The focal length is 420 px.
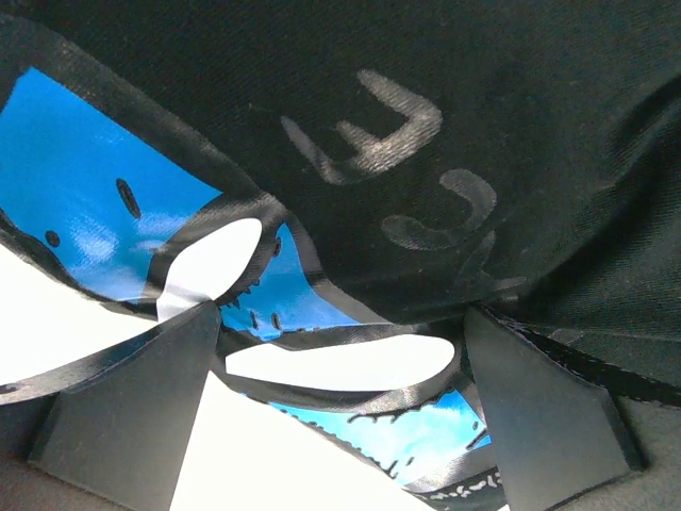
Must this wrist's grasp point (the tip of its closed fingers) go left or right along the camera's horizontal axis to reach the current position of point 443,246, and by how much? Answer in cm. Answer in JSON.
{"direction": "right", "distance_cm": 3.2}

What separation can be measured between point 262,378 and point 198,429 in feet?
0.202

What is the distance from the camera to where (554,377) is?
84 mm

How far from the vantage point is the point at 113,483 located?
82mm

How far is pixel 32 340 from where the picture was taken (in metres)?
0.157

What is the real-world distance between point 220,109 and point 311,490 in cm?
20.4

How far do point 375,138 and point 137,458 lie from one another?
9.5cm

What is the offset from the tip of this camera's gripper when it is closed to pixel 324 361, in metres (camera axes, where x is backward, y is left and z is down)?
(-0.003, 0.005, 0.019)

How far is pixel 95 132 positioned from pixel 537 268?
13.3 cm

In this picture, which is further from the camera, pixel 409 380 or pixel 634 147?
pixel 409 380

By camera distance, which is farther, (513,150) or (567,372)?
(513,150)

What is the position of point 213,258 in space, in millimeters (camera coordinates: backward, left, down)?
(-128, 40, -1)

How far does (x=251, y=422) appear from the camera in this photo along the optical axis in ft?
0.632

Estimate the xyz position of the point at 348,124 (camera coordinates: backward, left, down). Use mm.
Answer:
(-109, -1, -36)

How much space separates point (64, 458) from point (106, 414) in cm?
1.2

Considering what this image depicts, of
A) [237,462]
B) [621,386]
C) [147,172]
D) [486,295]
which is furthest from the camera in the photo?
[237,462]

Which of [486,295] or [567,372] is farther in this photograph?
[486,295]

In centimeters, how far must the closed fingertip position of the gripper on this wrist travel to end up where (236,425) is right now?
8.7

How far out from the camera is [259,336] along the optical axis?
0.144 metres

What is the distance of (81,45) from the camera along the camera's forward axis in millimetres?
94

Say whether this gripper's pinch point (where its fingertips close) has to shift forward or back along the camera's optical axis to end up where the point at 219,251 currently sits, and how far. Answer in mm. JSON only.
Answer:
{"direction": "back", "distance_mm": 23}

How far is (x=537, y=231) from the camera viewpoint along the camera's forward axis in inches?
5.00

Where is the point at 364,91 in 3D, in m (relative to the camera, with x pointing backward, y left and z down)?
(-0.106, -0.005, -0.043)

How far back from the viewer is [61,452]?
0.067m

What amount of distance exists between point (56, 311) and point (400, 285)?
0.125 metres

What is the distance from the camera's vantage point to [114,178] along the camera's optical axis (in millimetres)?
112

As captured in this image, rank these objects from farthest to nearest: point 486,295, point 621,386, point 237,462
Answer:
point 237,462 > point 486,295 > point 621,386
